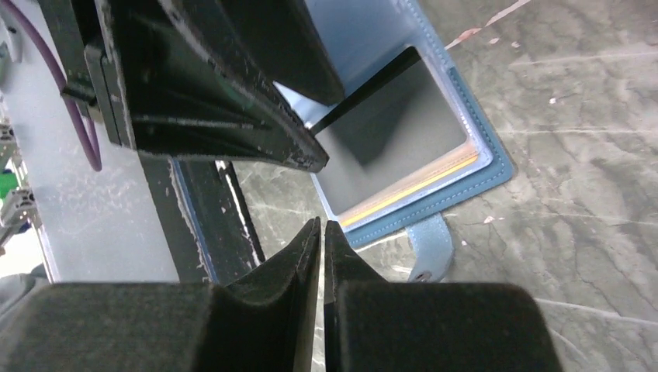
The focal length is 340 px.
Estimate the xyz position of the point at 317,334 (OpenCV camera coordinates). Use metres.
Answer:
(-0.003, 0.022, 0.049)

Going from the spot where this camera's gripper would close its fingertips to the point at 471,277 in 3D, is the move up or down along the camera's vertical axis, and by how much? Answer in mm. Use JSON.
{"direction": "down", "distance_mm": 29}

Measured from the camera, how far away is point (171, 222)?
12.45 inches

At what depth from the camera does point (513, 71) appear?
14.6 centimetres

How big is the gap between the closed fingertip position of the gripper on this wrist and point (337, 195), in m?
0.050

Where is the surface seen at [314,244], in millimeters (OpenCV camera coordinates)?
(-7, 20, 113)

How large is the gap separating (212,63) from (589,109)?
0.467 ft

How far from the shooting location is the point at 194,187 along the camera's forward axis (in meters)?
0.291

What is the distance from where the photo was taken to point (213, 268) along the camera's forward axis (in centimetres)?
29.4

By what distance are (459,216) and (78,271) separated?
1.835 feet

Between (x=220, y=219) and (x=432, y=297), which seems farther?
(x=220, y=219)

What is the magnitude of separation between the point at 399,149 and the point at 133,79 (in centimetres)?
11.8

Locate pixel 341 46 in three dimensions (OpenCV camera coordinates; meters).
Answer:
(0.004, -0.077, 0.187)

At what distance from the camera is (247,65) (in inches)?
4.40

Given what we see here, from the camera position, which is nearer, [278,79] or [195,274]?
[278,79]

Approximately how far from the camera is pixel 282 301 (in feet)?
0.188

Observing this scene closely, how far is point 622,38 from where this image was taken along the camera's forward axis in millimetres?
124

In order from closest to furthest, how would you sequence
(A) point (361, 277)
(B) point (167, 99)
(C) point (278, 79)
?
1. (A) point (361, 277)
2. (B) point (167, 99)
3. (C) point (278, 79)

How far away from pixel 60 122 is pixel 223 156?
44.0cm

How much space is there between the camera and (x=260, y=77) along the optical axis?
118mm

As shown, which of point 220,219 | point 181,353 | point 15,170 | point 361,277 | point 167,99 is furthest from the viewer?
point 15,170

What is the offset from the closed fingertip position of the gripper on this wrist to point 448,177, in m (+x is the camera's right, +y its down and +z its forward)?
(0.060, -0.022, 0.013)

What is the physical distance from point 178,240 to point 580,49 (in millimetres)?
321

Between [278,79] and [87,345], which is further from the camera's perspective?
[278,79]

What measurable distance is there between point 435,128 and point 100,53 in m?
0.133

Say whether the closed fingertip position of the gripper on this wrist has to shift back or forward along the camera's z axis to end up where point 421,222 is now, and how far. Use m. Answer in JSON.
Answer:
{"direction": "forward", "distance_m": 0.028}

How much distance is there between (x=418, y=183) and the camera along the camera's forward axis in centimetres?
16.9
